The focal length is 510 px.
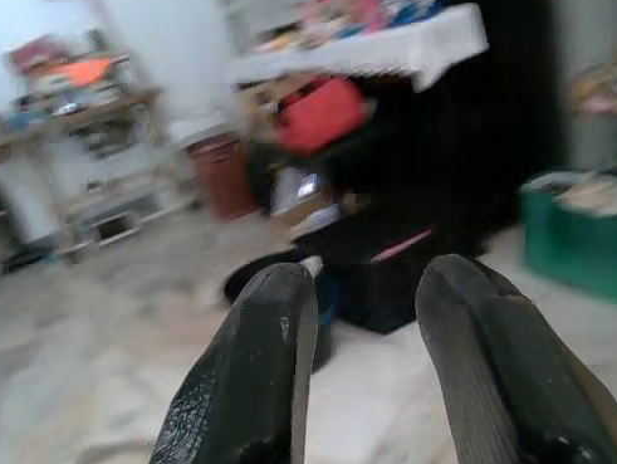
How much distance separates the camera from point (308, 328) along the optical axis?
8.1cm

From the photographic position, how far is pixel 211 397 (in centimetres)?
6.2

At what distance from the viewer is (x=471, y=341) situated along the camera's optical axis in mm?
71

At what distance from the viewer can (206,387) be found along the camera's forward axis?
0.209 ft

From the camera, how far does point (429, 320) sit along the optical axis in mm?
101

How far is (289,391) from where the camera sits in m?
0.062

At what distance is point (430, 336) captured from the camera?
10.0cm

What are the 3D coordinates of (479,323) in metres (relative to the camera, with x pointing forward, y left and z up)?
(0.070, -0.024, -0.013)

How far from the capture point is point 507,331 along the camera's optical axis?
67 mm

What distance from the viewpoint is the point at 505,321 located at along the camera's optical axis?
6.9cm
